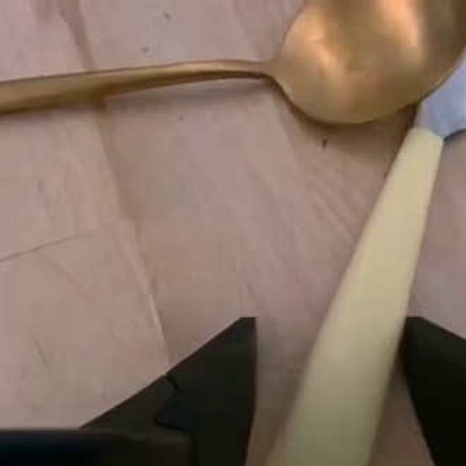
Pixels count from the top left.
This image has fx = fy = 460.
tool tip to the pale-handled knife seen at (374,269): 2.4cm.
